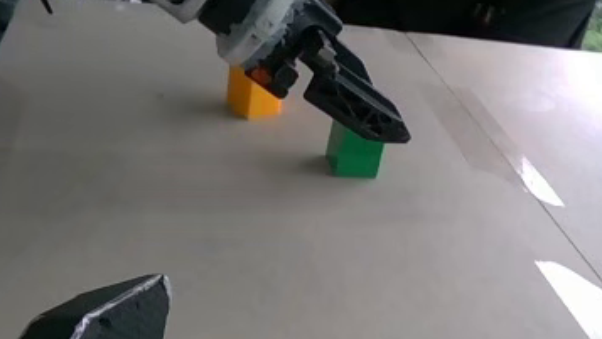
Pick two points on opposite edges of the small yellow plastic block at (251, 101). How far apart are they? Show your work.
Real size ≈ 4.0 cm
Endpoints: (228, 83), (269, 115)
Size in pixels = √((269 − 228)² + (115 − 83)²) = 52 px
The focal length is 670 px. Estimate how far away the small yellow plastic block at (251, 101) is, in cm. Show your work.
Depth = focal length × real size / size in pixels = 670 × 4.0 / 52 = 51.5 cm
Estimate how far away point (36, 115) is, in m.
0.446
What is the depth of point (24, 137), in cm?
42.2
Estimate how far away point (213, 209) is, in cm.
39.8
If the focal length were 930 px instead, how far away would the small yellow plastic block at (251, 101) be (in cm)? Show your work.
Depth = focal length × real size / size in pixels = 930 × 4.0 / 52 = 71.5 cm
